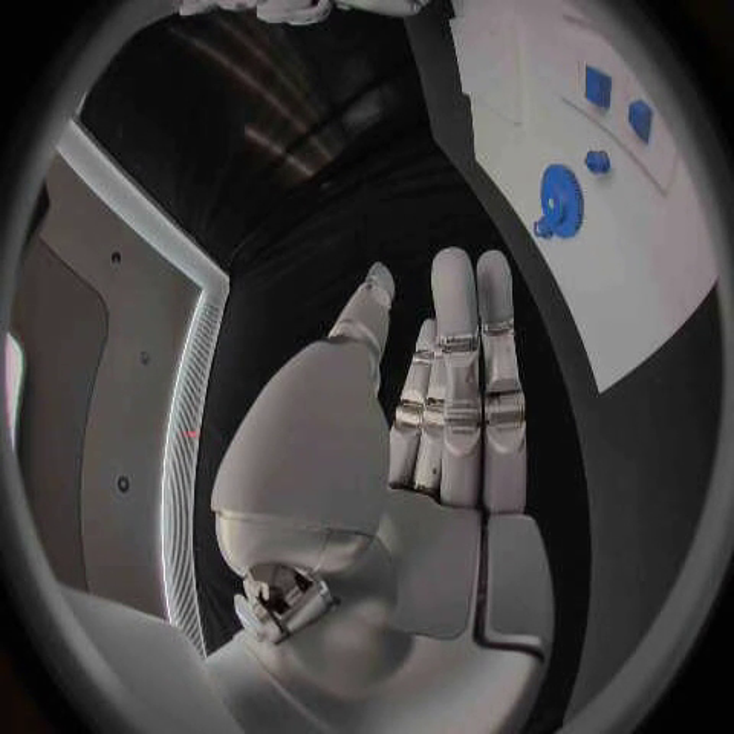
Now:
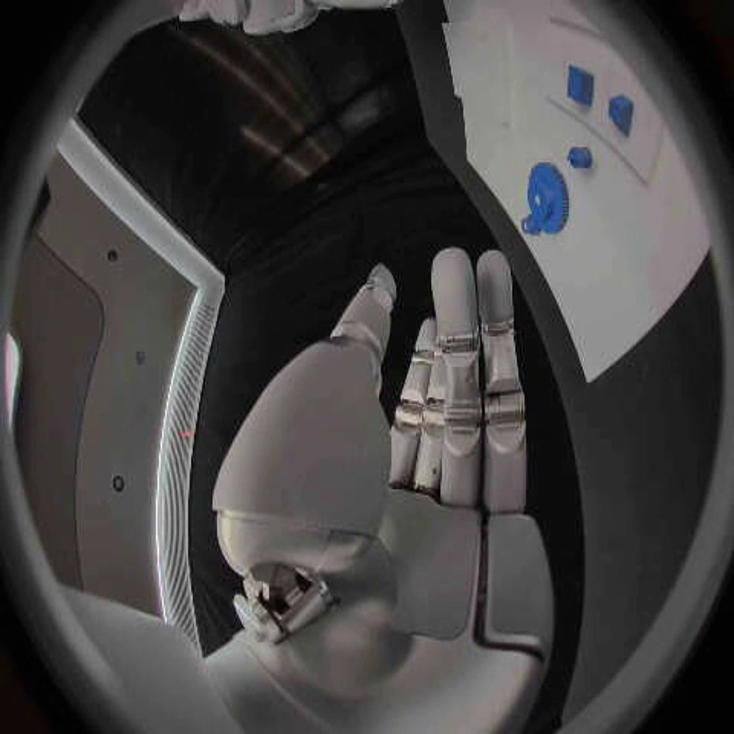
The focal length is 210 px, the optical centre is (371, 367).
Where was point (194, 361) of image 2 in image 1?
[199, 362]
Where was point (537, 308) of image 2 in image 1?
[547, 314]
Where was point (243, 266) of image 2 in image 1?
[247, 267]
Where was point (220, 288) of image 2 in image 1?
[225, 288]
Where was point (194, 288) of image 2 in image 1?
[199, 288]
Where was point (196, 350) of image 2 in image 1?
[200, 351]
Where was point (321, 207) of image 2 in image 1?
[325, 207]
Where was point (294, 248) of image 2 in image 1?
[298, 248]
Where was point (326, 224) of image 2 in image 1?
[330, 224]
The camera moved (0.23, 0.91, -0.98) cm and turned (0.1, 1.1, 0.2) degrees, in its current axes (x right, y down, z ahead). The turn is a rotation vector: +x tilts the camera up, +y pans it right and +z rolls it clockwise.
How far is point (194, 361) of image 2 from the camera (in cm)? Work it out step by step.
In image 1: (199, 362)
Lens distortion: too large to triangulate
Depth ≈ 120.9 cm
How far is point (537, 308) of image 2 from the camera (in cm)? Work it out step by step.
In image 1: (547, 314)
Lens distortion: too large to triangulate
Depth ≈ 25.1 cm
